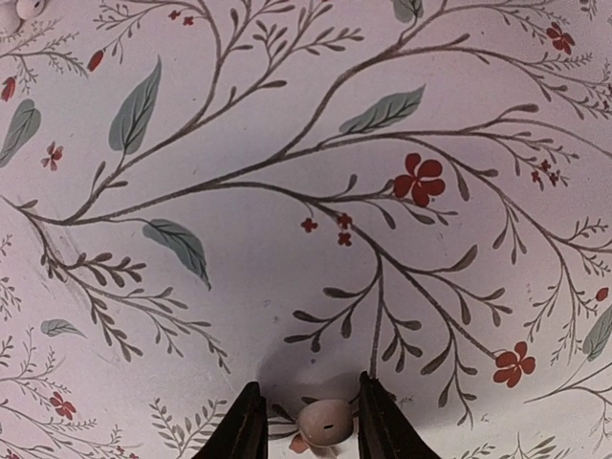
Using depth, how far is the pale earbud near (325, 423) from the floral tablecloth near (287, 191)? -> 2.8 inches.
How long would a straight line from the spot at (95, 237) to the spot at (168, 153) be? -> 1.5 inches.
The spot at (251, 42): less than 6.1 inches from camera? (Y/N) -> Y.
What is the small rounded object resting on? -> It is on the floral-patterned cloth.
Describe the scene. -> A pale surface printed with brown branches, grey-green leaves and red flowers fills the view. Two dark gripper fingers reach in from the bottom edge, with a small, pale, rounded object between them. Part of another pale object shows in the top left corner.
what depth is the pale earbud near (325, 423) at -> 3.5 inches.
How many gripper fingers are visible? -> Two.
